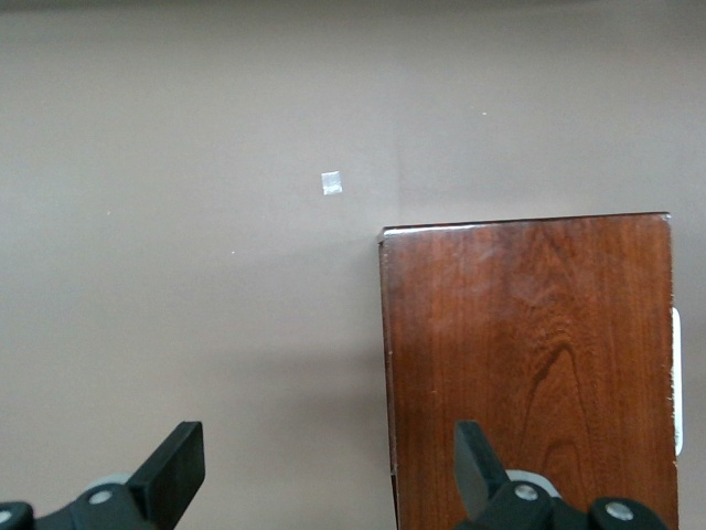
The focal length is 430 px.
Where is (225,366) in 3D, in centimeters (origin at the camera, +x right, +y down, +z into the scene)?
(-18.5, 13.6, 60.3)

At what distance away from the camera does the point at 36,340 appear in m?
0.606

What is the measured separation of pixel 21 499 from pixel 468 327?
27.05 inches

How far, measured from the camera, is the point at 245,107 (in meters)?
0.588

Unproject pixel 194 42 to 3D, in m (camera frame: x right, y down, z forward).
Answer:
(-0.223, -0.313, 0.585)

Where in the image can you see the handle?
(675,382)

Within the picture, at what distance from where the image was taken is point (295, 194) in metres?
0.592

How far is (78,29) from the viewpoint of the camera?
0.587 metres

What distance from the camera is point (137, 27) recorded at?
586mm

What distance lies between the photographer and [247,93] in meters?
0.587

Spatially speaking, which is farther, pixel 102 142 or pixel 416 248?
pixel 102 142

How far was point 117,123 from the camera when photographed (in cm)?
59.1

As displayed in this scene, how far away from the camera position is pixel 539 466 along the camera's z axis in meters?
0.388

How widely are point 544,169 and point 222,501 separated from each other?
0.654m

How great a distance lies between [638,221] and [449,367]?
0.213 meters

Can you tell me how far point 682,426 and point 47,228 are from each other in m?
0.939

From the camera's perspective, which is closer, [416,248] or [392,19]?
[416,248]
